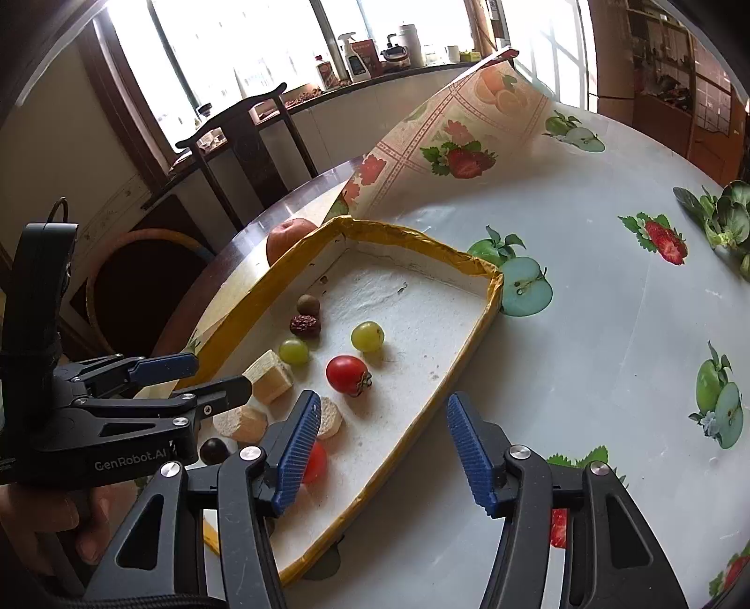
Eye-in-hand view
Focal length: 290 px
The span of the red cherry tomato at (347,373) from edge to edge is 29mm.
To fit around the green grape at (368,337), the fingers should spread 26mm.
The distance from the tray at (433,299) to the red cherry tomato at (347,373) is 99mm.
